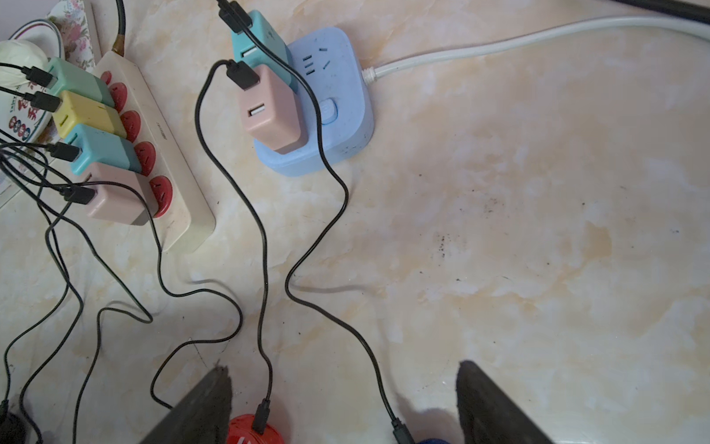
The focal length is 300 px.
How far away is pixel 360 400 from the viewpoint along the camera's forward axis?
218mm

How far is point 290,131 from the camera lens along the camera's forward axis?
0.657ft

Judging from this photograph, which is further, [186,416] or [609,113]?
[609,113]

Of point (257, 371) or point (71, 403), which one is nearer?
point (257, 371)

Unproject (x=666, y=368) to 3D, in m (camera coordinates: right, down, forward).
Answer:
(0.168, 0.074, 0.170)

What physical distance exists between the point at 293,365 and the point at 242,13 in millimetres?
240

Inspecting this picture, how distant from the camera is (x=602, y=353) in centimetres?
17.9

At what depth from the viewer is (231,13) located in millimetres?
183

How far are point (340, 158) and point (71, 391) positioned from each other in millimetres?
373

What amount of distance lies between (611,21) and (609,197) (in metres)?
0.109

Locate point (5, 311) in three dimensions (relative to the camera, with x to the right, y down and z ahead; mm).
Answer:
(-457, 109, 372)

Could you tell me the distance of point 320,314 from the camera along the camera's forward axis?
0.776 ft

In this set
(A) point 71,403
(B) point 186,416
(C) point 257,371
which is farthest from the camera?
(A) point 71,403

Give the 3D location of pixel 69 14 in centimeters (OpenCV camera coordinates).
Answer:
(-41.3, -27.9, 40.4)

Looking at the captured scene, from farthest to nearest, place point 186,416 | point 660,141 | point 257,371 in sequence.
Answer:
1. point 257,371
2. point 660,141
3. point 186,416

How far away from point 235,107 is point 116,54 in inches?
7.02

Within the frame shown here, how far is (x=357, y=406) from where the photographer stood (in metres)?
0.218

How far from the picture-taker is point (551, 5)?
213 millimetres

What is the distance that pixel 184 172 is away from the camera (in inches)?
11.40

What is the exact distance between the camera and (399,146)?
234 mm

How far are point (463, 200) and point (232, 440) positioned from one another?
22.1 cm

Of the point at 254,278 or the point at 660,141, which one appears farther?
the point at 254,278

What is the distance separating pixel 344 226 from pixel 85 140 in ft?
0.737
